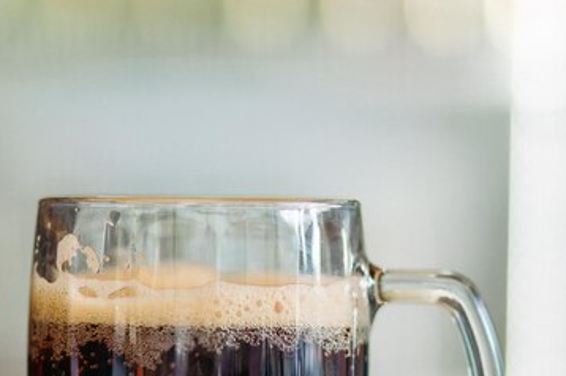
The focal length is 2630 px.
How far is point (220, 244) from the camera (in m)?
0.687
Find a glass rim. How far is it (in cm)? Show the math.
Location: (199, 201)
Endpoints: (41, 201), (358, 201)
Span in the image = 358 − 41 = 317 px
Real span ≈ 8.3 cm
Distance = focal length × real span / span in the image = 2630 × 8.3 / 317 = 68.9 cm
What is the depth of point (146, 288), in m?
0.684
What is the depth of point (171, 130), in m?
0.831
